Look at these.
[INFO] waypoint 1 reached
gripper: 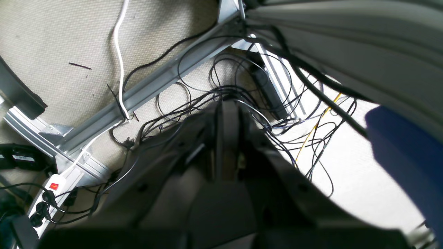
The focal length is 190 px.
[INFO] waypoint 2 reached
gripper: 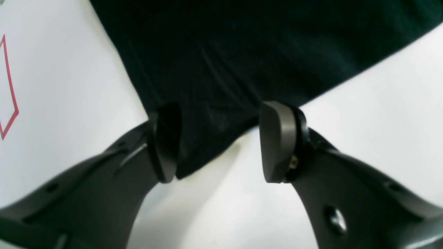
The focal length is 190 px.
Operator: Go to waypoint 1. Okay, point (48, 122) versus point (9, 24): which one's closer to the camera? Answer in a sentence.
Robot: Pretty sure it's point (9, 24).
